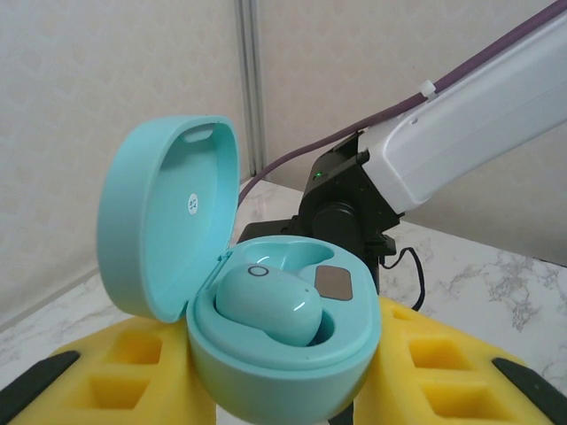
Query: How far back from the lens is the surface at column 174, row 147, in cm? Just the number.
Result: 7.6
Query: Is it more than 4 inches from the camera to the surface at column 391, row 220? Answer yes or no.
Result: yes
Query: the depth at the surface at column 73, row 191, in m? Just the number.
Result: 0.552
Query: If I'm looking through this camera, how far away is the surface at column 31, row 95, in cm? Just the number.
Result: 46.5
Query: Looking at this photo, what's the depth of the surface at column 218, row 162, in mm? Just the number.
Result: 102
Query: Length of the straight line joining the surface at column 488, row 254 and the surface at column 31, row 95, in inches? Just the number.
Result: 29.5
